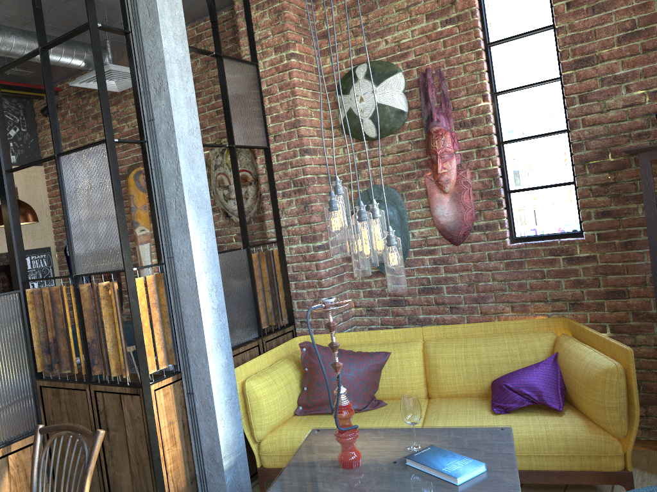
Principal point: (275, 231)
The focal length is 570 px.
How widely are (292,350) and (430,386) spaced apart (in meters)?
0.91

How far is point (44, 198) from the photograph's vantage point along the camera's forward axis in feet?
20.0

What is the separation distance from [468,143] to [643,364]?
159 centimetres

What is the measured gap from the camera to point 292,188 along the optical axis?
3.92 metres

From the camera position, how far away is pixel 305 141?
383 centimetres

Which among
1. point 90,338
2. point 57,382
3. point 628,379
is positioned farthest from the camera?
point 57,382

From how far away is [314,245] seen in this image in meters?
3.84

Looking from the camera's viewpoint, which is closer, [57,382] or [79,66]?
[57,382]

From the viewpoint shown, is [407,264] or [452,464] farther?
[407,264]

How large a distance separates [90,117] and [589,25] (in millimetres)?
4357

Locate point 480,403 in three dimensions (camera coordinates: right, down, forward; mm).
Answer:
(1165, 974, 3201)

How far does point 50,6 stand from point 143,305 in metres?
2.47

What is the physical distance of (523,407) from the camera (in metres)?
3.04

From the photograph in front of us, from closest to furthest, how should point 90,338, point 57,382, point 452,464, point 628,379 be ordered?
point 452,464
point 628,379
point 90,338
point 57,382

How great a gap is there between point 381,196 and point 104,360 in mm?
2036

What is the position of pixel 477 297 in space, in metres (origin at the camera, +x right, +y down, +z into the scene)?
(1.29, 0.42, 3.61)

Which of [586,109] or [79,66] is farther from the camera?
[79,66]

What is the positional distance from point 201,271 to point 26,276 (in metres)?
1.21

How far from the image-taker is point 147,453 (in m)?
2.88

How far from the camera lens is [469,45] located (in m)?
3.49

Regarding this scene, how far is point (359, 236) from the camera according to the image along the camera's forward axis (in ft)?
7.32

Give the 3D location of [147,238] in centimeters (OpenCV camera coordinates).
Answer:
(-117, 7, 522)

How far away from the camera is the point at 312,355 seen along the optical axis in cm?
341
